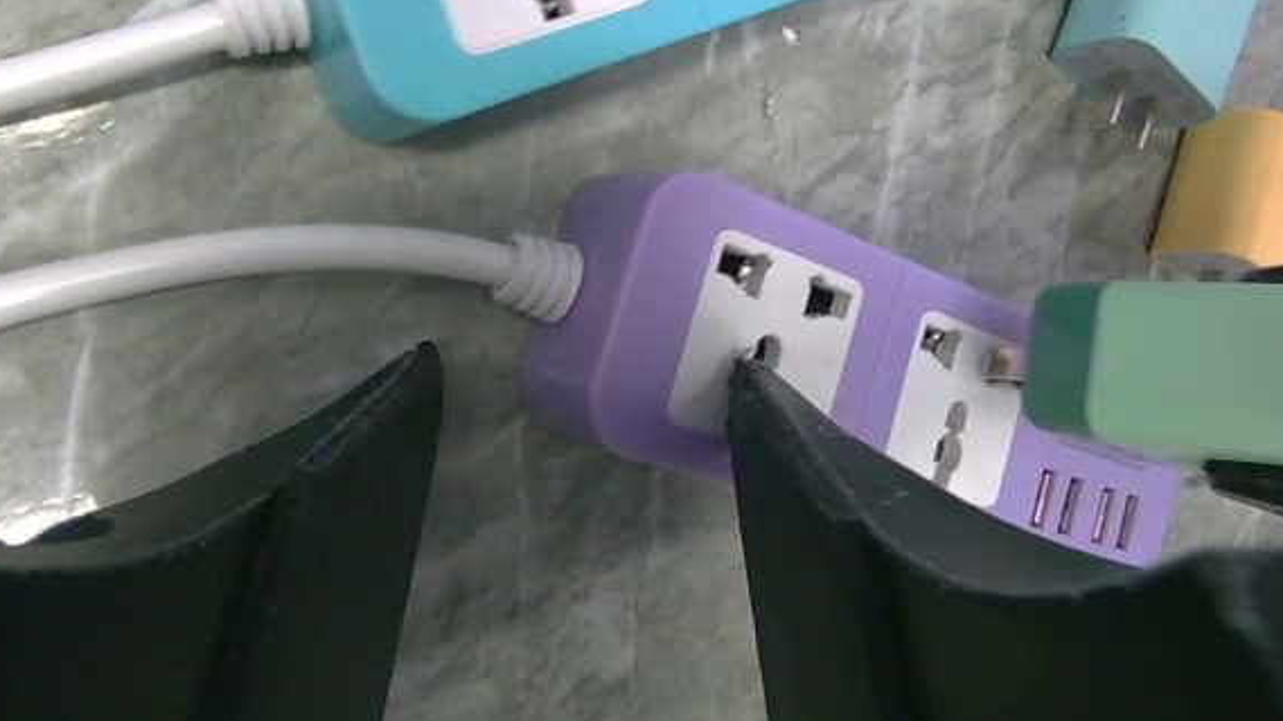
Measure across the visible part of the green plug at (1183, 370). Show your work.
Physical size: about 2.8 cm
Edge pixels: (1180, 461), (1186, 283)
Size in pixels = sqrt((1186 - 1180)^2 + (461 - 283)^2) = 178 px
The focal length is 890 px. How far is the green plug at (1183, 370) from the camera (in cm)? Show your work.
Distance = focal length * physical size / size in pixels = 890 * 2.8 / 178 = 14.0 cm
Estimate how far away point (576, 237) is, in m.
0.16
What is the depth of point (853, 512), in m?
0.08
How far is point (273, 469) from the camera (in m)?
0.09
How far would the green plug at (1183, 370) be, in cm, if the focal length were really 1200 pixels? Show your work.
Distance = focal length * physical size / size in pixels = 1200 * 2.8 / 178 = 18.9 cm
